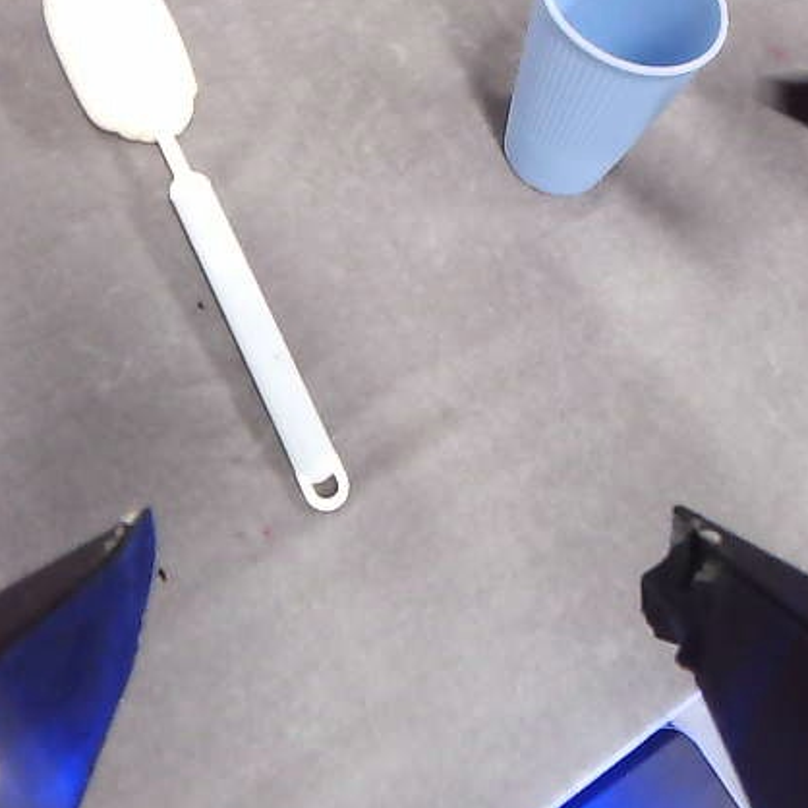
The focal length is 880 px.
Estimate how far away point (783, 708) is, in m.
0.101
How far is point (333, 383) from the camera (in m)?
0.388
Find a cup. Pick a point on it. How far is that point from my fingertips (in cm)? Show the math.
Where the fingertips would meet: pixel (410, 539), depth ≈ 13.3 cm
Cup: pixel (631, 14), depth ≈ 41.2 cm
Ahead = object depth − fingertip depth = 41.2 − 13.3 = 27.9 cm
Right of the fingertips ≈ 10.3 cm
Down from the fingertips ≈ -19.0 cm
Distance = √(ahead² + right² + down²) = √(27.9² + 10.3² + (-19.0)²) = 35.3 cm
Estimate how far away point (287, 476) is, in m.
0.367
